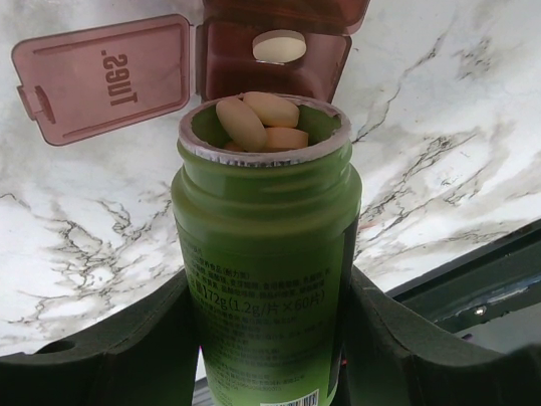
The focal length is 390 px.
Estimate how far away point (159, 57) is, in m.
0.094
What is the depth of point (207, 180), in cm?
8.5
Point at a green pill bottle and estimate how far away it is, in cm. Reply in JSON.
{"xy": [268, 263], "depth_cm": 8.9}
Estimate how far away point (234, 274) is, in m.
0.093
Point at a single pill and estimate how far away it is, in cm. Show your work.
Pixel: (279, 46)
Edge pixels: (252, 47), (305, 47)
Apparent size = 305 - 252 = 53 px
Physical size ~ 1.6 cm
Depth = focal length * physical size / apparent size = 390 * 1.6 / 53 = 11.8 cm
